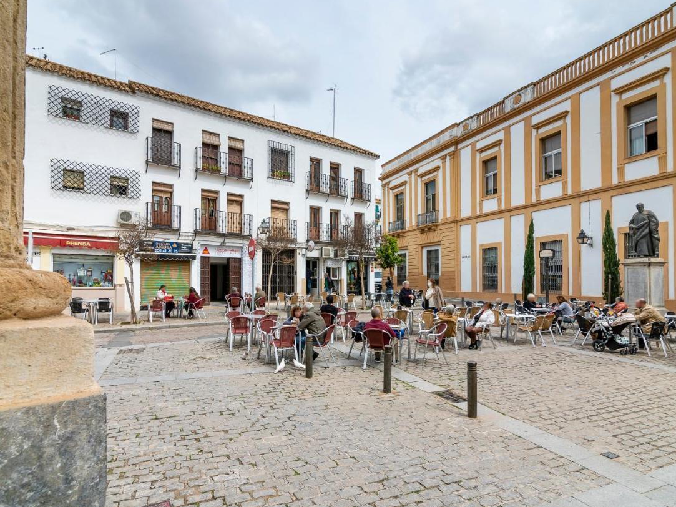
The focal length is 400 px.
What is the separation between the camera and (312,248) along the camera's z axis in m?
22.2

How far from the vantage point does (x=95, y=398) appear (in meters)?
1.62

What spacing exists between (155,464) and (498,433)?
3.55m

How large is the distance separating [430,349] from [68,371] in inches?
350

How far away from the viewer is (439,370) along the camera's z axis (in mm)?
7473

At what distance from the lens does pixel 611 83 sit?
17170 mm

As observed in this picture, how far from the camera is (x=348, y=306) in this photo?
19.2 metres

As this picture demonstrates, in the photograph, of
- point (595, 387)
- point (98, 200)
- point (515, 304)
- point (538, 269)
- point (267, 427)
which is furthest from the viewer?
point (538, 269)

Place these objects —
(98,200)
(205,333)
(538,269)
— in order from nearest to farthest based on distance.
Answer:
(205,333) < (98,200) < (538,269)

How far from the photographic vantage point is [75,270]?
16517 mm

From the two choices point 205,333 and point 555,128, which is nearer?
point 205,333

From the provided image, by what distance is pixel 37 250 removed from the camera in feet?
50.7

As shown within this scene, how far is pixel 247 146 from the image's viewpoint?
2192cm

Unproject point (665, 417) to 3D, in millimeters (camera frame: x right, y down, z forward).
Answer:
(4036, 2023, 5054)

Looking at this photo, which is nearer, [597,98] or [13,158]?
[13,158]

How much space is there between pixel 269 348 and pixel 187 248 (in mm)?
12577

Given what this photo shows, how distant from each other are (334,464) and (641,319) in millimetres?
9093

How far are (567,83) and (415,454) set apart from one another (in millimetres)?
20409

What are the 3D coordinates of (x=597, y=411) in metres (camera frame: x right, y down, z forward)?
(3.31, 2.03, 5.22)

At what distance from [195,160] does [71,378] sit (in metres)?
19.8

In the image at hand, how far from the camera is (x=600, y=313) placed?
11417 mm

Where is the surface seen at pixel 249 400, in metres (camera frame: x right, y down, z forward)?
(-1.21, 2.00, 5.45)

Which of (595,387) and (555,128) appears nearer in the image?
(595,387)
